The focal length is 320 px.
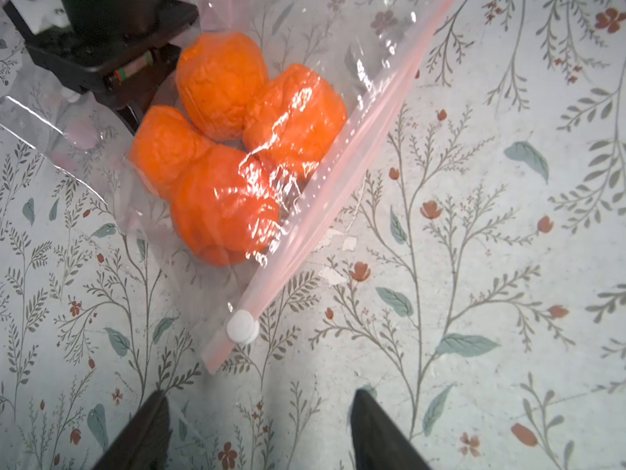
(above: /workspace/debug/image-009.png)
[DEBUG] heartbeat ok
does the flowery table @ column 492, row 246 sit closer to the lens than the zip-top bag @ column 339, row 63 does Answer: yes
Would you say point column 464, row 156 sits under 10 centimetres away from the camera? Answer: no
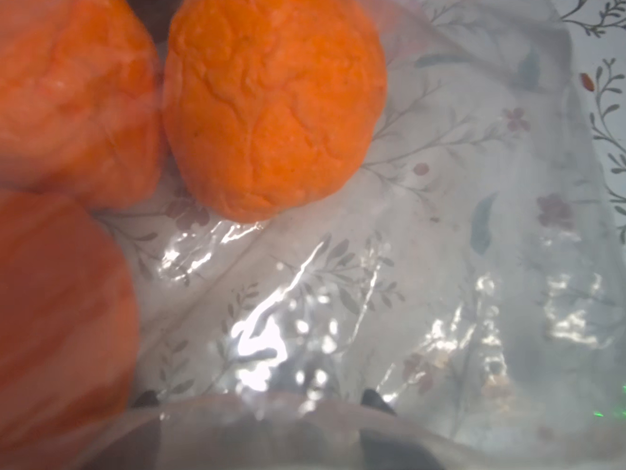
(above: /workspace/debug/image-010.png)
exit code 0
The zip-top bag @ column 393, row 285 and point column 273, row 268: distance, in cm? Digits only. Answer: 4.8
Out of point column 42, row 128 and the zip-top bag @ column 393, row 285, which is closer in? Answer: point column 42, row 128
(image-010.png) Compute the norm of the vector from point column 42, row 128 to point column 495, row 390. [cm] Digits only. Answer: 17.3
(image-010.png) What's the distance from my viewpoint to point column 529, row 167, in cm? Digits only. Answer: 17.1
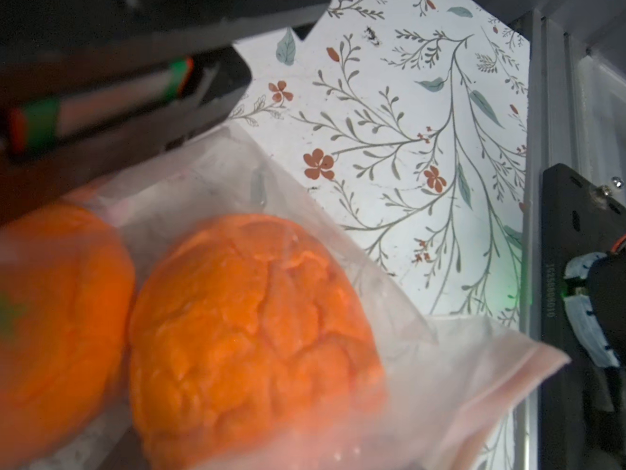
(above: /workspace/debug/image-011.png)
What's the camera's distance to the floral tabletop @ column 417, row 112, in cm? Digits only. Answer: 22.3
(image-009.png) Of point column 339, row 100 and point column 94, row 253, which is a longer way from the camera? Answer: point column 94, row 253
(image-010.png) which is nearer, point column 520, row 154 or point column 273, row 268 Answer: point column 273, row 268
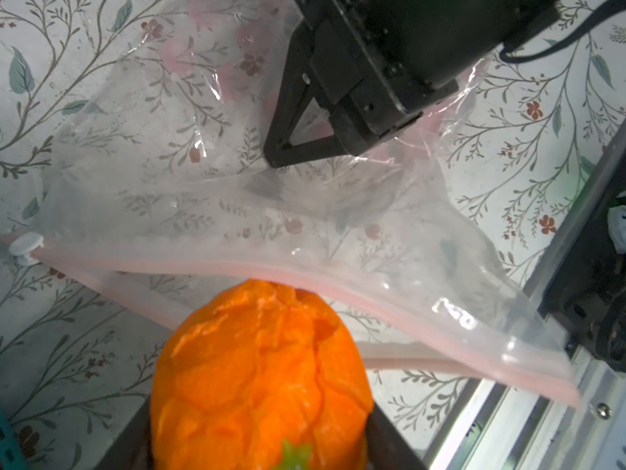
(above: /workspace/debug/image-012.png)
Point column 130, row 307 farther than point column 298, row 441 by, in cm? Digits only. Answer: 10.5
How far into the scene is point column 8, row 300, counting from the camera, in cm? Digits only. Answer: 15.3
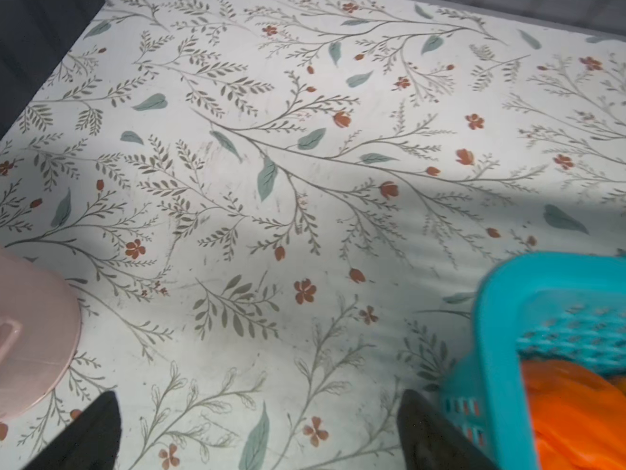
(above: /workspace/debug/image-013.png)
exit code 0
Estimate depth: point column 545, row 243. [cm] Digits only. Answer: 27.1
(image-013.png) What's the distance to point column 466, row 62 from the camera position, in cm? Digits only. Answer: 33.7
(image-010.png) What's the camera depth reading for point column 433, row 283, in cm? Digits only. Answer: 14.0
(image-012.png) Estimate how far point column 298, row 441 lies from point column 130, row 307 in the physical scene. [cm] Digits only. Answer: 14.7
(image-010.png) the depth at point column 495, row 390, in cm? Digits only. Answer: 13.5
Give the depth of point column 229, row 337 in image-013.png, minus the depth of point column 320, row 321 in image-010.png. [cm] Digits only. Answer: 8.4
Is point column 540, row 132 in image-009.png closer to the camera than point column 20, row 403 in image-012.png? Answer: no
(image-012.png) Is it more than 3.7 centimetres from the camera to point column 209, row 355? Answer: yes
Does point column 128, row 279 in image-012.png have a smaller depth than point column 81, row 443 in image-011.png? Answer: no
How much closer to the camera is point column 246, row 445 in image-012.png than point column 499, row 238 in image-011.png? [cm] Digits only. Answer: 15.0
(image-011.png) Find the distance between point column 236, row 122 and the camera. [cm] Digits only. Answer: 15.6
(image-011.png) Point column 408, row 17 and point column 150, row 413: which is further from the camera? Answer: point column 408, row 17
